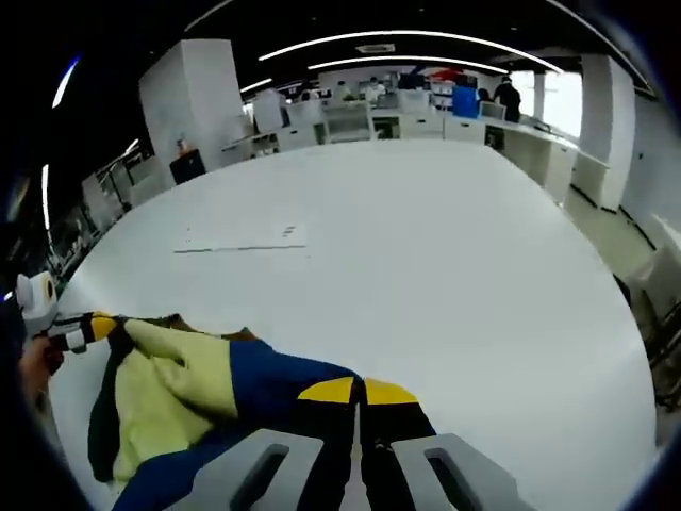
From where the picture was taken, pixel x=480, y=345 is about 6.1 in away.
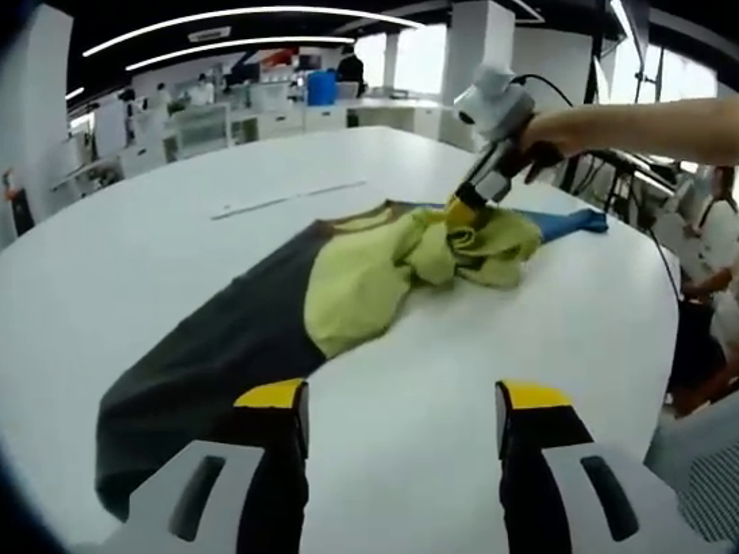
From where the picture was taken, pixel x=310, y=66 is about 163.2 in away.
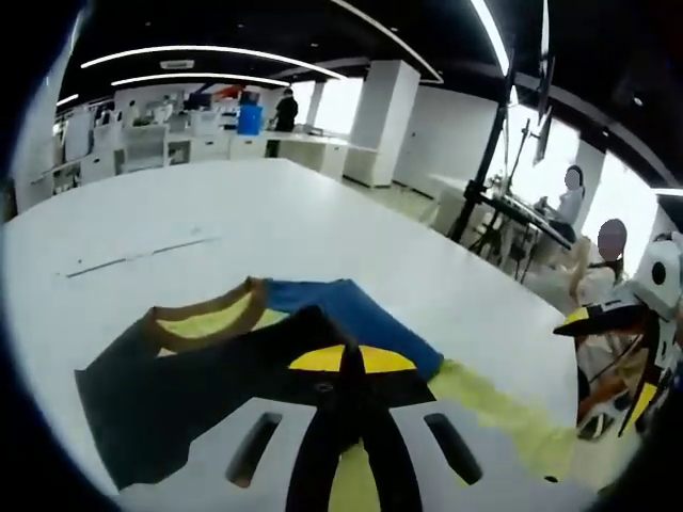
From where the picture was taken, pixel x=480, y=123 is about 132.8 in away.
